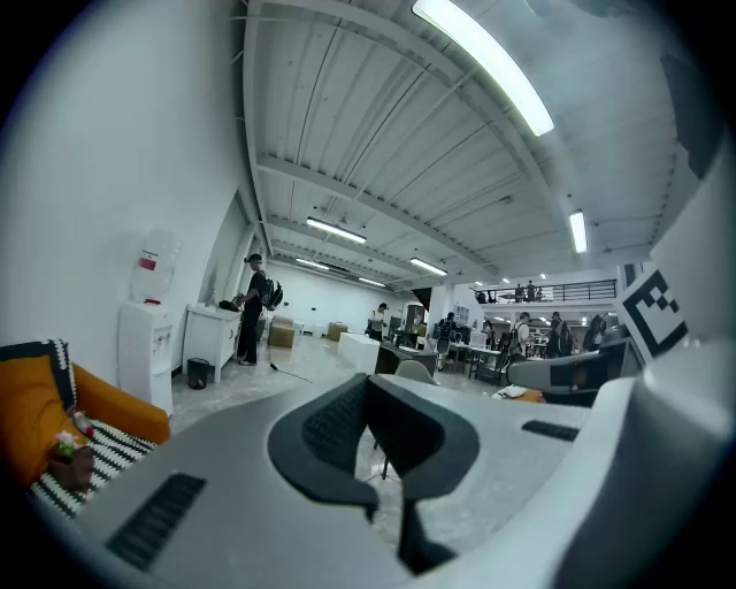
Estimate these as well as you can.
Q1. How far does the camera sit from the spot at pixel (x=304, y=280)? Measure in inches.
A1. Maybe 206.3 inches.

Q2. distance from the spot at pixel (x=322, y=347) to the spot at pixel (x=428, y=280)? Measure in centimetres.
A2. The distance is about 376.9 centimetres.

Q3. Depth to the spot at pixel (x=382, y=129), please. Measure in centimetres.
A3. Around 138.3 centimetres.

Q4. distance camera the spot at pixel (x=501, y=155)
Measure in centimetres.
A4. The camera is 129.8 centimetres from the spot at pixel (x=501, y=155).

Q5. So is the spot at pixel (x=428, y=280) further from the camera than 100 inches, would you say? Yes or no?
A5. yes

